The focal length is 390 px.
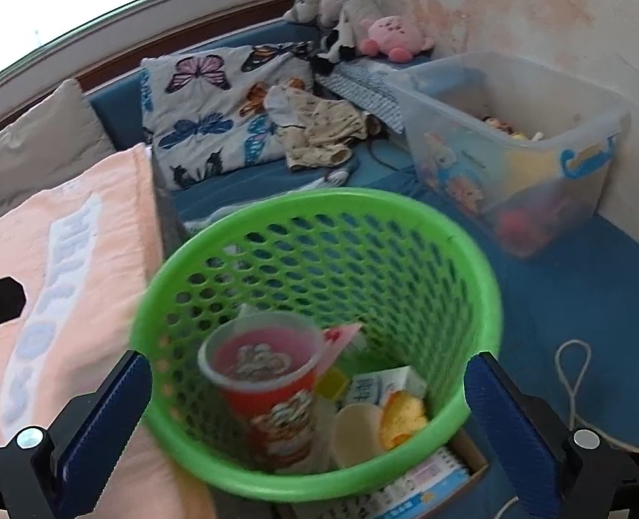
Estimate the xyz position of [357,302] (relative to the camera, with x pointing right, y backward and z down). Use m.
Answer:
(0.042, -0.428, 0.047)

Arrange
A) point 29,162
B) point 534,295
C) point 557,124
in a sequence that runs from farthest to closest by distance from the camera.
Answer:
point 29,162 → point 557,124 → point 534,295

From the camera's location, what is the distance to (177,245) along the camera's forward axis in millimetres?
496

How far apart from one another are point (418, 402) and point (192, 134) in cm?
109.6

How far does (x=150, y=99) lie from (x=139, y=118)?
10.1 centimetres

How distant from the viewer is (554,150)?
46.2 centimetres

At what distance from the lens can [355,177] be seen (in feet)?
3.101

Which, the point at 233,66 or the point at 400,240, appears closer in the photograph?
the point at 400,240

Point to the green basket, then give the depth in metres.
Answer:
(432, 217), 0.307 metres

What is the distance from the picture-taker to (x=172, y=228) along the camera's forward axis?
50.7 centimetres

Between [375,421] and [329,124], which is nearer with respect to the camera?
[375,421]

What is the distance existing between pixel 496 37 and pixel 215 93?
2.806ft

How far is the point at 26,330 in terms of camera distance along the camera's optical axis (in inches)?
12.47

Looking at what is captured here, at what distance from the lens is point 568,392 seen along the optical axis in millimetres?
423

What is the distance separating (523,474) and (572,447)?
1.5 cm

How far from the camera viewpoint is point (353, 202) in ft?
1.150

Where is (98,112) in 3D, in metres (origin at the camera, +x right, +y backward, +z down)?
(-0.775, -1.142, -0.510)

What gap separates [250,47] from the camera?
1.167 m
